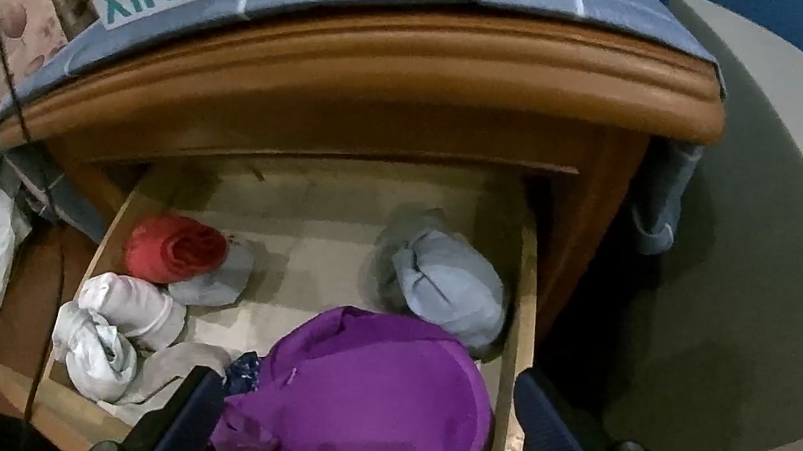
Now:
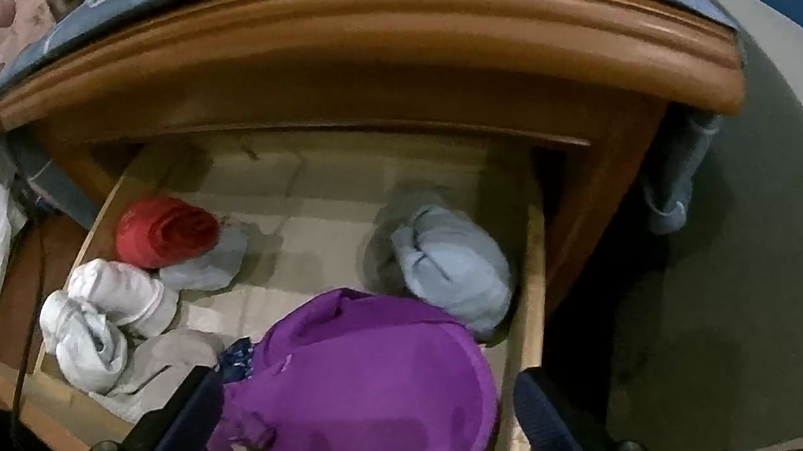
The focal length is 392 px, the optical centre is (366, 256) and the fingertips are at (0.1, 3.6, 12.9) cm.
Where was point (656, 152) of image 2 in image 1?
[641, 178]
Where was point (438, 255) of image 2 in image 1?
[436, 276]
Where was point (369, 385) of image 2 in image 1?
[371, 398]
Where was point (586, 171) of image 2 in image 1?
[575, 197]
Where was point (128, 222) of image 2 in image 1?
[138, 238]
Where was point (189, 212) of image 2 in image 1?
[199, 232]
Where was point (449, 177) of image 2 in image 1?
[448, 201]
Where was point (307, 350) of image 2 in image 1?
[312, 364]
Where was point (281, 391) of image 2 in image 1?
[287, 402]
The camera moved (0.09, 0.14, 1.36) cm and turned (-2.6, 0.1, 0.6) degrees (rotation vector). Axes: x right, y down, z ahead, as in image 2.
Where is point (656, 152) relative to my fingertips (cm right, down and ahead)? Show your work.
Same point in image 1: (641, 178)
Lens distortion: too large to triangulate
Estimated depth ≈ 15.8 cm
Right of the camera ≈ 15.1 cm
Down from the camera ≈ -5.5 cm
Offset = (right, down, depth) - fingertips = (15.1, -5.5, 15.8) - (0.1, 3.6, 12.9) = (15.0, -9.1, 2.9) cm
If I closed now, would that point be between the fingertips? no
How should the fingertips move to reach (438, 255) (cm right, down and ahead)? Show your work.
Same point in image 1: (436, 276)
Lens distortion: small
Without the rotation = (436, 276) rotated by (2.6, -0.1, -0.6) degrees = (435, 257)
Shift in x = 435 - 438 = -3 px, too small to triangulate
Estimated depth ≈ 20.3 cm
Right of the camera = (x - centre x) · depth / focal length = (438 - 366) · 20.3 / 392 = 3.7 cm
Down from the camera = (y - centre y) · depth / focal length = (255 - 256) · 20.3 / 392 = -0.1 cm
Offset = (right, down, depth) - fingertips = (3.7, -0.1, 20.3) - (0.1, 3.6, 12.9) = (3.6, -3.7, 7.4) cm
If I closed now, would that point be between the fingertips? no
